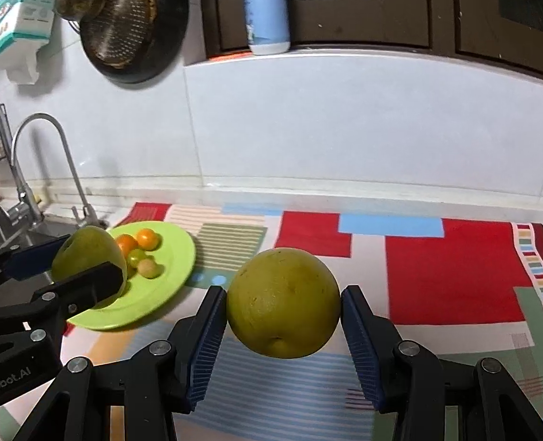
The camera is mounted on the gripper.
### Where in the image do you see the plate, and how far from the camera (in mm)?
(166, 266), 375 millimeters

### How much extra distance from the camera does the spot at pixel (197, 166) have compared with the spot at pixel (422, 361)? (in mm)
413 millimeters.

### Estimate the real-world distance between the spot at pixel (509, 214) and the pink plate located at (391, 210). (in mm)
No pink plate visible.

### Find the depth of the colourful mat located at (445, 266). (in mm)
324 millimeters.

